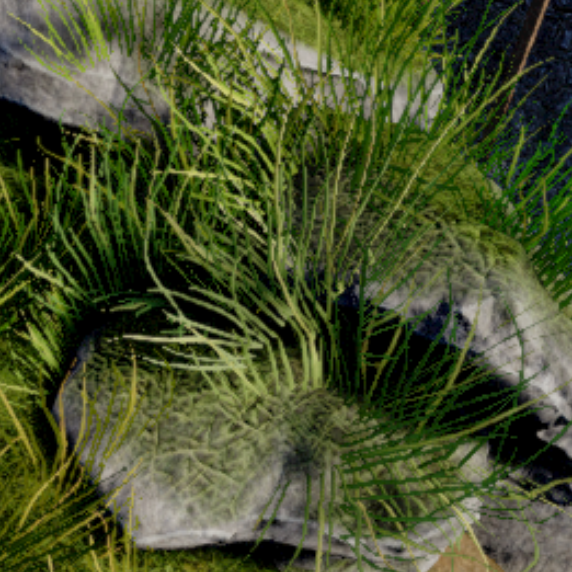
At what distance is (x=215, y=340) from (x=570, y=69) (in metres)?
18.8

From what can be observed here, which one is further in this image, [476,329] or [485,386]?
[485,386]

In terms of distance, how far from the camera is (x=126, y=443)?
2.18m

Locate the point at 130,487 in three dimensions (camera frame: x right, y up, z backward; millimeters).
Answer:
(-485, -636, -2127)

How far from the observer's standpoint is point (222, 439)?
2.21 meters

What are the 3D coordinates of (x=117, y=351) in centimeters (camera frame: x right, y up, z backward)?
(-58, -24, -241)

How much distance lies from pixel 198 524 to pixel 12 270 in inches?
53.1

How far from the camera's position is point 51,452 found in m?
2.30

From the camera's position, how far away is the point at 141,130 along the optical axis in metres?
3.06

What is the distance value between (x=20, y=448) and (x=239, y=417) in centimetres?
72

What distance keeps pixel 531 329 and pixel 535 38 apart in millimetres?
18715

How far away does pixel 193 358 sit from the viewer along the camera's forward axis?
7.16 feet

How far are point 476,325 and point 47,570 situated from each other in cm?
148

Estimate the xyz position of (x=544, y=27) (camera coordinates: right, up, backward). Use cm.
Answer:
(658, 645, -1865)

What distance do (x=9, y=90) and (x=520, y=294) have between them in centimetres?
225

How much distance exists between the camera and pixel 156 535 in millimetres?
2038

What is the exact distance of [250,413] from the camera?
2278mm

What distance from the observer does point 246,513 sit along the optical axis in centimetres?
210

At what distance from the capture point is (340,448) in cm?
231
